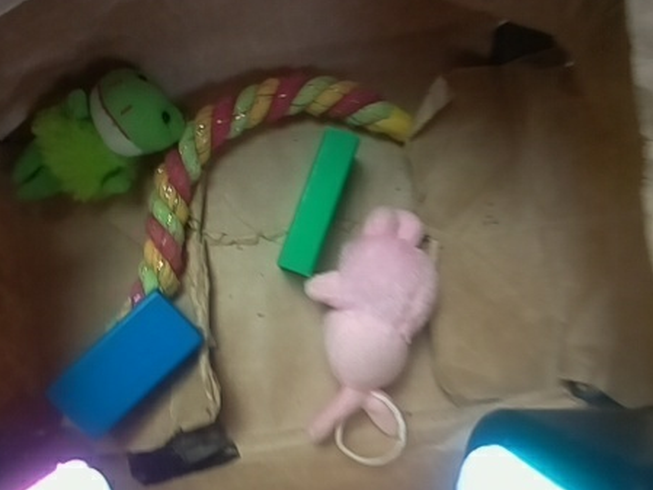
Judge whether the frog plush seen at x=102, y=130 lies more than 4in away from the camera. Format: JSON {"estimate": true}
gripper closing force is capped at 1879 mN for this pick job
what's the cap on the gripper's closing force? the closing force is capped at 1879 mN.
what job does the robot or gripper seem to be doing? probably picking up or sorting toys
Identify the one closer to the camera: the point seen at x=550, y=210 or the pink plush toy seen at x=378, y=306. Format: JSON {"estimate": "pink plush toy"}
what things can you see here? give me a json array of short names ["green plush toy", "twisted multicolour rope", "green block", "blue block", "pink plush toy", "white ring", "brown cardboard or paper surface"]
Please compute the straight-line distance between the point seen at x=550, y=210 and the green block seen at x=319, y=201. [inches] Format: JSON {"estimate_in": 4.2}
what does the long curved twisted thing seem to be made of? braided fabric or rope
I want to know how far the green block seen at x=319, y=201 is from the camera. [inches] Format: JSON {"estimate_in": 7.9}
